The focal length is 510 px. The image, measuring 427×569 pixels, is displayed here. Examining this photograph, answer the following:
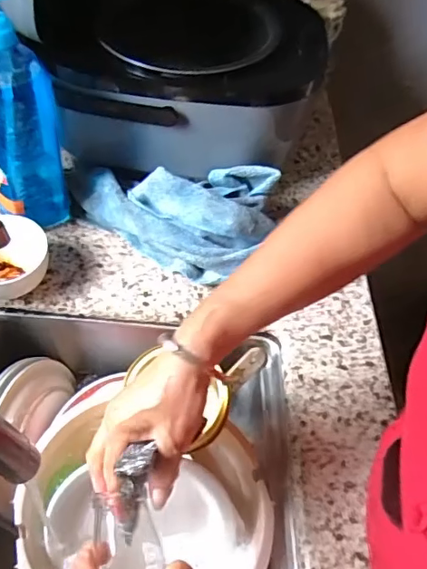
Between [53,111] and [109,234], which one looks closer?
[53,111]

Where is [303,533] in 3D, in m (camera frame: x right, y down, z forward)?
(0.074, 0.217, 0.469)

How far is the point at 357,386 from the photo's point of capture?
1.843ft

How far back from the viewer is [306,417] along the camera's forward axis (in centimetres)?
53.2

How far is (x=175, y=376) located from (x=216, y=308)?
0.194 ft

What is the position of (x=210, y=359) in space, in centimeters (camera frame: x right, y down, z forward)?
(-0.4, 5.4, 37.6)

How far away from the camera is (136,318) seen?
1.909 feet

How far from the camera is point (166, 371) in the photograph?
14.65 inches

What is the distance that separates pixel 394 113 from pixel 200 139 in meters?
0.488

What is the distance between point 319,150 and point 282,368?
371 mm

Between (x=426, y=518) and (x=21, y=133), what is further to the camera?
(x=21, y=133)

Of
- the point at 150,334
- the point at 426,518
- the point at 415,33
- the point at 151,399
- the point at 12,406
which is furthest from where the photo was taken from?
the point at 415,33

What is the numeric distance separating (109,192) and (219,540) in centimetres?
40.0

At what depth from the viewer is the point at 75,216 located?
0.663 meters

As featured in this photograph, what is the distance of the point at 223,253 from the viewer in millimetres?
588

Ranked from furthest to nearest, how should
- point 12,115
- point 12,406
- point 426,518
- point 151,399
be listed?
point 12,406
point 12,115
point 151,399
point 426,518

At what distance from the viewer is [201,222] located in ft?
1.918

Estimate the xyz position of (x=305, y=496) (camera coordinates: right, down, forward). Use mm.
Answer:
(80, 192, 486)

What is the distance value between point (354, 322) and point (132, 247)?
27.4 centimetres

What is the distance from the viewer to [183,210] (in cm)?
58.7

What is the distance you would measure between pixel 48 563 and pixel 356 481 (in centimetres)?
30.2

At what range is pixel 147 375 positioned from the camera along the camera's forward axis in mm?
382

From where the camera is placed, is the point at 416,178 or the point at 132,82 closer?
the point at 416,178
